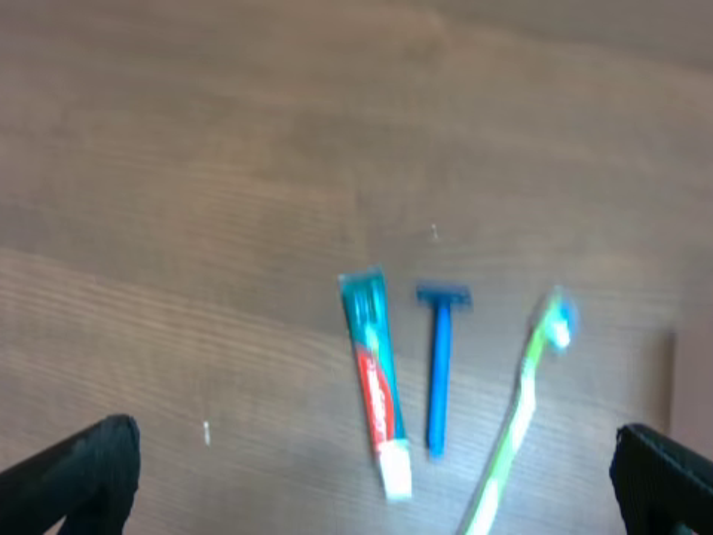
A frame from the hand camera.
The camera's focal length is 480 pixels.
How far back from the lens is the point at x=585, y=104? 44.2 cm
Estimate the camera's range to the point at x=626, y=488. 8.8 cm
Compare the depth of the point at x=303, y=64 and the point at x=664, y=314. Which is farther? the point at x=303, y=64
